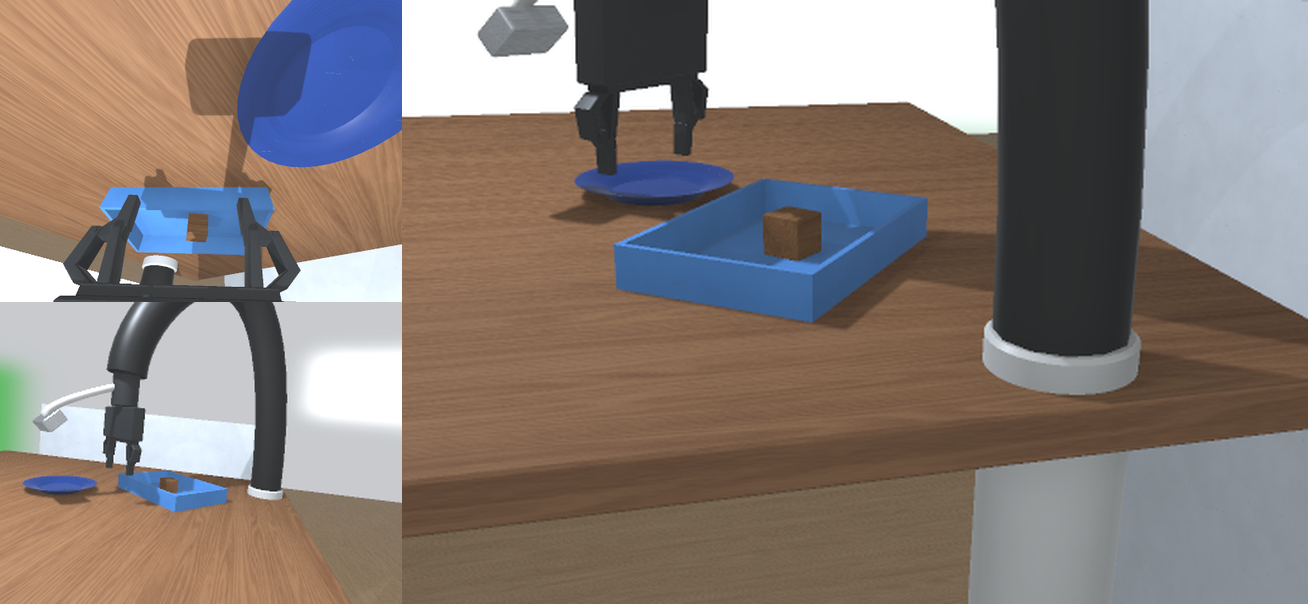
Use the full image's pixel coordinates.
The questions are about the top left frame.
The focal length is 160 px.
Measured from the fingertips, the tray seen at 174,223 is 0.17 m away.
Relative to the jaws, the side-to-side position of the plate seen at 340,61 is 0.11 m to the right.
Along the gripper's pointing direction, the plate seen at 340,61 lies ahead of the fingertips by 0.05 m.
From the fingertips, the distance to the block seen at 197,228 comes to 0.12 m.
